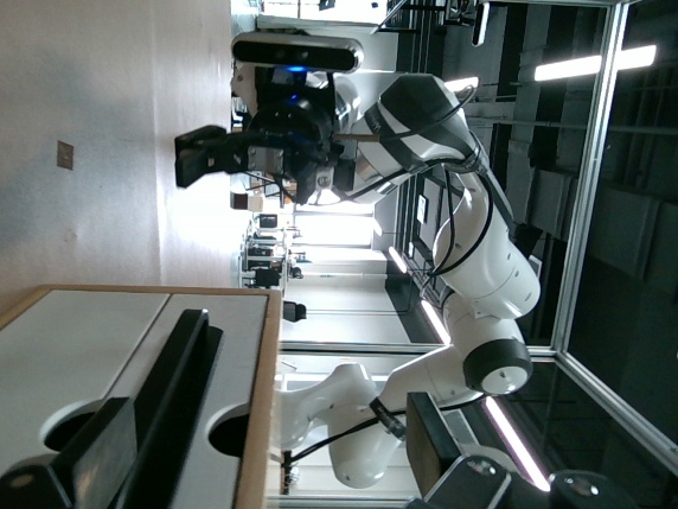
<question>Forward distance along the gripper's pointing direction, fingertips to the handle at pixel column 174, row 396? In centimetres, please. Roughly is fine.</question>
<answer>~6 centimetres.</answer>
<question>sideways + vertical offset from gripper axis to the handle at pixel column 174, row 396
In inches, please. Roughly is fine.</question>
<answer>Left 2 inches, down 1 inch.</answer>
